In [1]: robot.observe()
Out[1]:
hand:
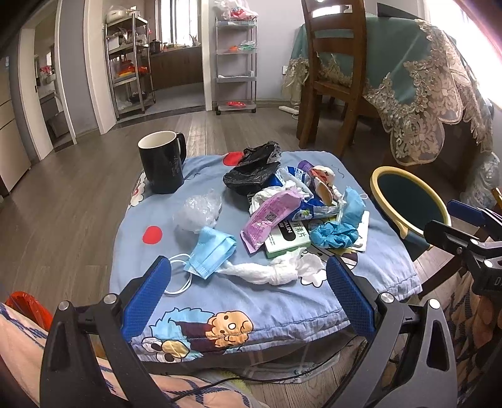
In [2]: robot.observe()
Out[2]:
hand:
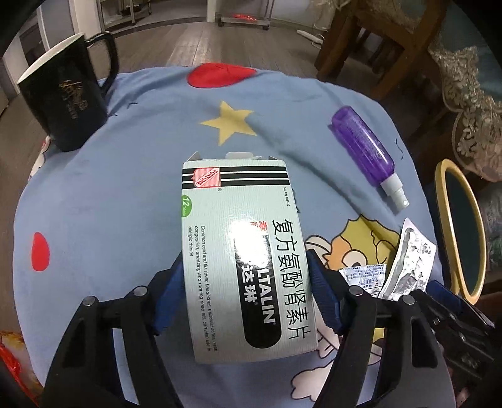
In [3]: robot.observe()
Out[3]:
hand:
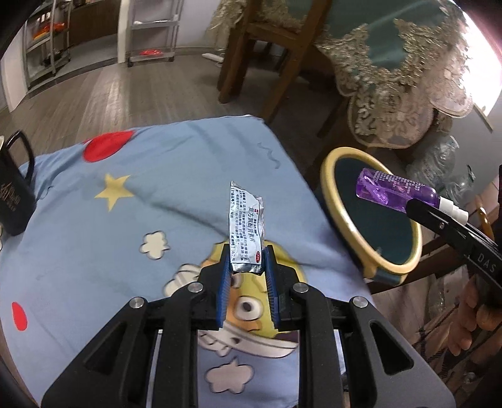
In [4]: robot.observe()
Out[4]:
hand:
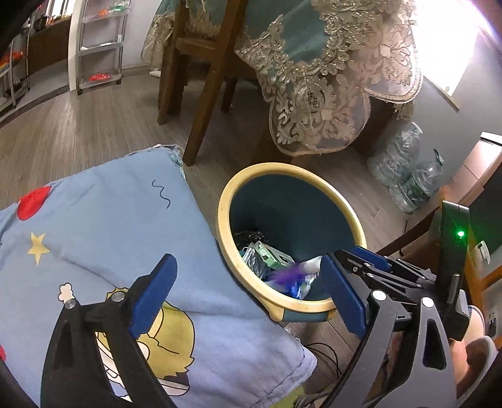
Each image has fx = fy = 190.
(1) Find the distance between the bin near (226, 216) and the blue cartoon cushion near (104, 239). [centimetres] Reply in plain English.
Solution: distance from the bin near (226, 216) to the blue cartoon cushion near (104, 239) is roughly 17.0 cm
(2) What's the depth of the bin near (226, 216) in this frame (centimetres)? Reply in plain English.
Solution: Relative to the camera, the bin near (226, 216) sits at a depth of 24.5 cm.
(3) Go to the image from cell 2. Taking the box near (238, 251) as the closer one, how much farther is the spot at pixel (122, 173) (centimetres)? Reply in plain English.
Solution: The offset in depth of the spot at pixel (122, 173) relative to the box near (238, 251) is 3.5 cm.
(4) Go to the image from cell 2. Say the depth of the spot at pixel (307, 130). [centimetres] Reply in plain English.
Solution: The distance between the camera and the spot at pixel (307, 130) comes out to 18.5 cm.
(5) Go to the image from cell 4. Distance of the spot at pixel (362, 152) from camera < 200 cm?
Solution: Yes
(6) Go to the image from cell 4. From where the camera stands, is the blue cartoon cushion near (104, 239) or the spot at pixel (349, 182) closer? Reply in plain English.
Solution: Checking the blue cartoon cushion near (104, 239) against the spot at pixel (349, 182), the one with less depth is the blue cartoon cushion near (104, 239).
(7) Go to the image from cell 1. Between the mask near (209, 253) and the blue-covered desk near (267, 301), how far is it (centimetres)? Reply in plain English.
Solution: The vector from the blue-covered desk near (267, 301) to the mask near (209, 253) has a length of 9.8 cm.
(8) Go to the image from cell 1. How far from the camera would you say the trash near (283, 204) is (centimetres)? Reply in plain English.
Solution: The camera depth at the trash near (283, 204) is 27.3 cm.
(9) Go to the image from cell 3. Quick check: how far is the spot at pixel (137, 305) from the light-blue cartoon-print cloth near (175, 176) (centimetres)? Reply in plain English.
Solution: The direct distance between the spot at pixel (137, 305) and the light-blue cartoon-print cloth near (175, 176) works out to 19.3 cm.
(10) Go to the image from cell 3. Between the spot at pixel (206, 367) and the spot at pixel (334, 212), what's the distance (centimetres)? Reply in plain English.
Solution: distance from the spot at pixel (206, 367) to the spot at pixel (334, 212) is roughly 23.6 cm
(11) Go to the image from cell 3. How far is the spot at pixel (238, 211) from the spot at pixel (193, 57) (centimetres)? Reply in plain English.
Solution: Measured in 3D, the distance from the spot at pixel (238, 211) to the spot at pixel (193, 57) is 158.0 cm.
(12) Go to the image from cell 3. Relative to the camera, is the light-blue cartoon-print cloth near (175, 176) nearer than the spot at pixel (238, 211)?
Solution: No
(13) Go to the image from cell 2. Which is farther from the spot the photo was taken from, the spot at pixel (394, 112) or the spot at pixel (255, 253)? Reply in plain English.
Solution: In terms of distance to the camera, between the spot at pixel (394, 112) and the spot at pixel (255, 253) the larger belongs to the spot at pixel (394, 112).
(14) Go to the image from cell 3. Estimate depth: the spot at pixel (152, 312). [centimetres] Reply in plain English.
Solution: Measured from the camera, the spot at pixel (152, 312) is 6.6 cm away.
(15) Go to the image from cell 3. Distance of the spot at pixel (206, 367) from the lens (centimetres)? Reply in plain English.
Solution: Measured from the camera, the spot at pixel (206, 367) is 13.1 cm away.
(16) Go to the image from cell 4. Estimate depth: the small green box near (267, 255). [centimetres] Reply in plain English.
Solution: In camera coordinates, the small green box near (267, 255) has a depth of 36.0 cm.
